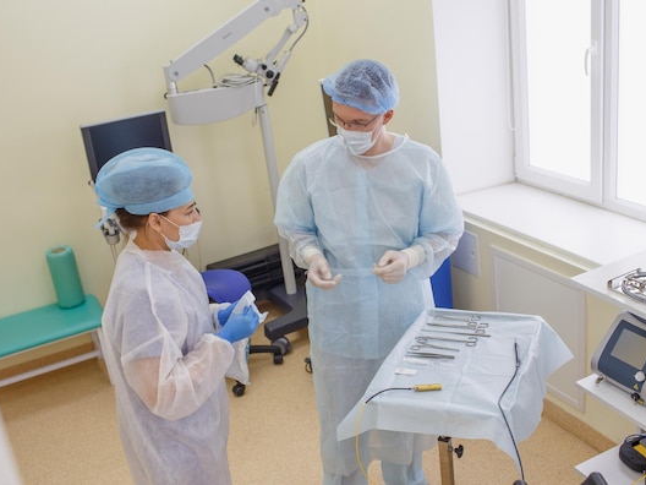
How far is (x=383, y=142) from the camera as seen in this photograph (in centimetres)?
203

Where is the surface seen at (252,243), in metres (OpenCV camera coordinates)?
(-0.38, 0.00, 3.96)

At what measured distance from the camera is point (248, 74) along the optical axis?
333cm

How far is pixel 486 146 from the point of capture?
3027 mm

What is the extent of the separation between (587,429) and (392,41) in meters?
1.72

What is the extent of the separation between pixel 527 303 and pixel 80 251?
2123 mm

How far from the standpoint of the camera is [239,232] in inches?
154

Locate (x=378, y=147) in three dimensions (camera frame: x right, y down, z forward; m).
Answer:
(0.15, -0.26, 2.02)

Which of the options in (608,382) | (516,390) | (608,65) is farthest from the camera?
(608,65)

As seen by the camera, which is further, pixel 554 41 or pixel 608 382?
pixel 554 41

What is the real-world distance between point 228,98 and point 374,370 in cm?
153

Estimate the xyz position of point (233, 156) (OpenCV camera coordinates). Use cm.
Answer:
(-46, -44, 376)

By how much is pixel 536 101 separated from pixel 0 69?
2.28 m

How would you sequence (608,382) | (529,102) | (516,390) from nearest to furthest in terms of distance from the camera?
(516,390), (608,382), (529,102)

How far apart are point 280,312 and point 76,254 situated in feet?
3.44

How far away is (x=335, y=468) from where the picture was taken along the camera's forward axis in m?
2.23

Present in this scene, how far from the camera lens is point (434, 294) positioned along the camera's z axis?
9.59 feet

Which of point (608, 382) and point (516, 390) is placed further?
point (608, 382)

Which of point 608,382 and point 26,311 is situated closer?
point 608,382

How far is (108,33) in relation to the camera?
3333 mm

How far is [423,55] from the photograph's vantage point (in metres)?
2.89

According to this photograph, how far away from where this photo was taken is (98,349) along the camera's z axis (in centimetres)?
353

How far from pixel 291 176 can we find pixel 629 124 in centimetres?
124
